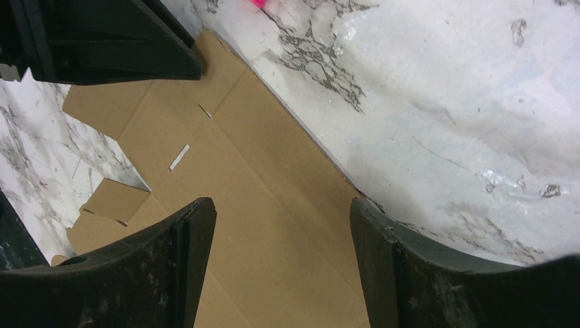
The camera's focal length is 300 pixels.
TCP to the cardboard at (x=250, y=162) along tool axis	56 millimetres
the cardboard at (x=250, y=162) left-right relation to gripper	left
